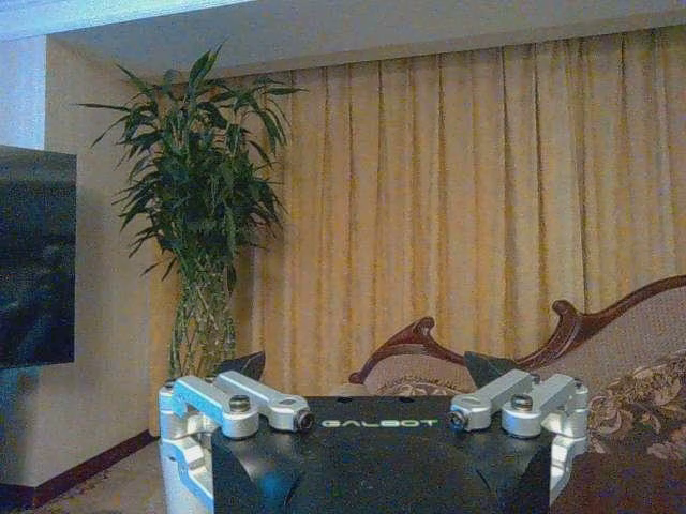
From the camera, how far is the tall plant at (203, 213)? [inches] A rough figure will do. about 73 inches
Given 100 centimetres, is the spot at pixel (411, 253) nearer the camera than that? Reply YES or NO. NO
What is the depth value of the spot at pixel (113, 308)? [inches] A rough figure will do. about 96 inches
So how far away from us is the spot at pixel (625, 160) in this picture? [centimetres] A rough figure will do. about 216 centimetres
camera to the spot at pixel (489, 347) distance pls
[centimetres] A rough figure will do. about 224 centimetres
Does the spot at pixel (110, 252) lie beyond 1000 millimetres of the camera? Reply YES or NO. YES
